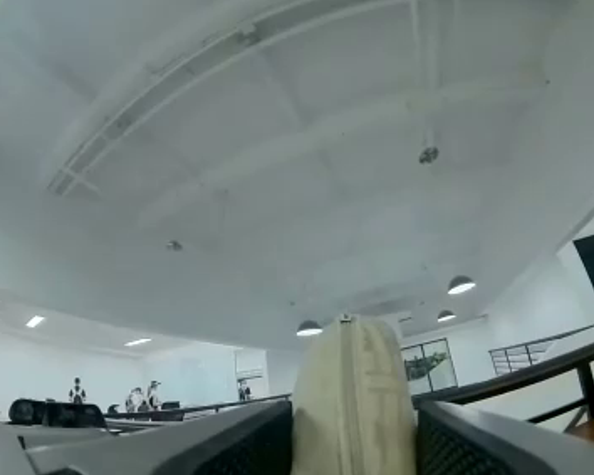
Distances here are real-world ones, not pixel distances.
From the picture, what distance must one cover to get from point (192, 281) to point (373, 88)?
4.079 m

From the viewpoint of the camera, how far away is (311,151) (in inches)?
116.11

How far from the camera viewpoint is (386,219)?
12.982ft

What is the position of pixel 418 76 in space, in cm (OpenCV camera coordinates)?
(108.6, -163.0, 214.6)

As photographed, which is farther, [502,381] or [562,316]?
[562,316]

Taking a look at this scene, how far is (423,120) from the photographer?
254.6 cm

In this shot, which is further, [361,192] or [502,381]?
[361,192]

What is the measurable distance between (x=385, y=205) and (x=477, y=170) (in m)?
1.477

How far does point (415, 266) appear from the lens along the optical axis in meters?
4.996

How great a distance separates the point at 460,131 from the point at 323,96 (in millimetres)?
1694

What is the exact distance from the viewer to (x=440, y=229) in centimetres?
413.3

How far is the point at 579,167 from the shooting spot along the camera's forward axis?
1.665m

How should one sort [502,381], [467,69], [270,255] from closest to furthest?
[502,381]
[467,69]
[270,255]

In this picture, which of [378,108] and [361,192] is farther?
[361,192]

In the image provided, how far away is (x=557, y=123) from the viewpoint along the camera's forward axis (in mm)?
1815

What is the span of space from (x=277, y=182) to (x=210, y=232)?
1.364m

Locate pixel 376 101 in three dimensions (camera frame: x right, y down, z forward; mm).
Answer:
(747, -1417, 2418)

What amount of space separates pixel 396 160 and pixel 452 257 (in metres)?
3.046

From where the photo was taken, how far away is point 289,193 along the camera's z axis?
3.481 m

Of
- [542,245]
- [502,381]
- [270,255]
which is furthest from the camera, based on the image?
[270,255]

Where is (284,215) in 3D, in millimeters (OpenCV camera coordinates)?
(-187, -321, 3814)

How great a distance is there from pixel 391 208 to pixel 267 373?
16.743 feet

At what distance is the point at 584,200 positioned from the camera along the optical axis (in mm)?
1673
